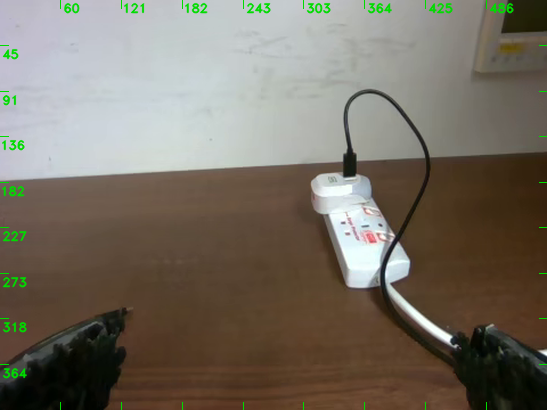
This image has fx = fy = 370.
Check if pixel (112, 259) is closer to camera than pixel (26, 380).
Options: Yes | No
No
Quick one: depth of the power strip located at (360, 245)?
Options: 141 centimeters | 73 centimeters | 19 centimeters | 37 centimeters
37 centimeters
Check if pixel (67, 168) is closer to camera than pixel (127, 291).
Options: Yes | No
No
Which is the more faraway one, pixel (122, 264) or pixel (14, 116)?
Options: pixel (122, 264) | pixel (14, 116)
pixel (14, 116)
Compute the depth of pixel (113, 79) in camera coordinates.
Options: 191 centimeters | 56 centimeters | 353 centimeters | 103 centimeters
56 centimeters
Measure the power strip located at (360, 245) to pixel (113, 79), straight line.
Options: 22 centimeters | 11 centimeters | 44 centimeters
44 centimeters
